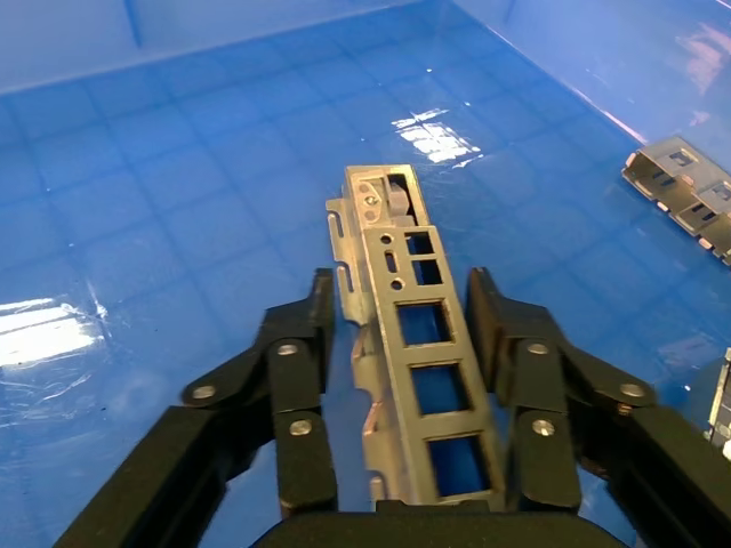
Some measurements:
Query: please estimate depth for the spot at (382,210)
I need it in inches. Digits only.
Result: 7.0
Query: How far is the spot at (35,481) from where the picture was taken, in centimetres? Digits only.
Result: 14.0
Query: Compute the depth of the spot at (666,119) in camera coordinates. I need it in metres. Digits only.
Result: 0.237
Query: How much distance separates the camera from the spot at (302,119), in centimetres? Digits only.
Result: 23.5
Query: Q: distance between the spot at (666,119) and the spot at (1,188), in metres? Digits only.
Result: 0.294
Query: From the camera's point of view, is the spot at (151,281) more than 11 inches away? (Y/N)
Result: N.
